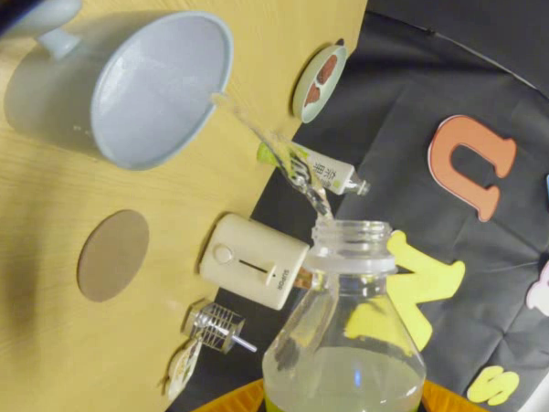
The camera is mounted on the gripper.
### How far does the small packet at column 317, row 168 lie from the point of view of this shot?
49.2 cm.

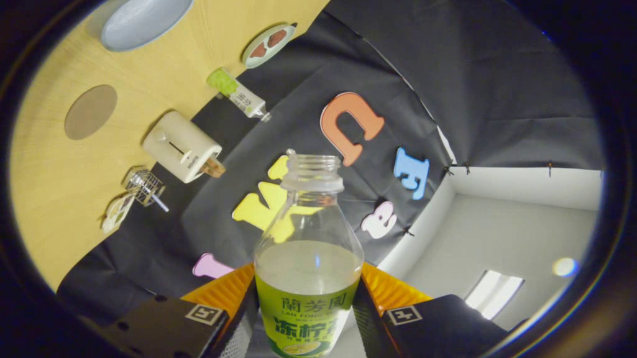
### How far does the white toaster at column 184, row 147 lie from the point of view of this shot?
35.0 cm.

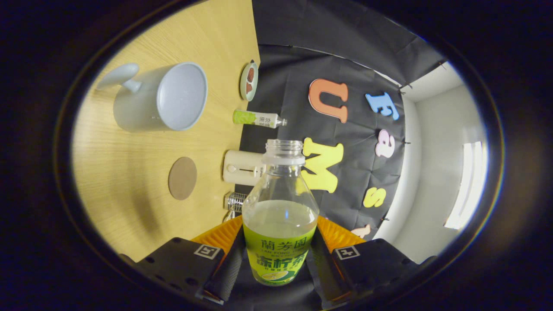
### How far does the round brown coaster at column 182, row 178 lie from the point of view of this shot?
26.5 cm.

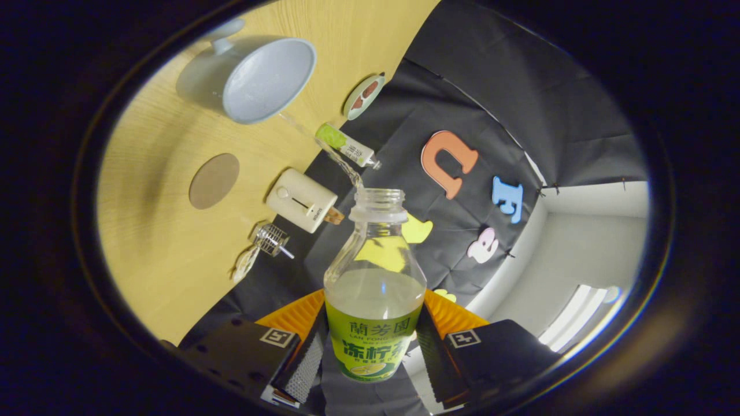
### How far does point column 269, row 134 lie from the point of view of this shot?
30.2 cm.

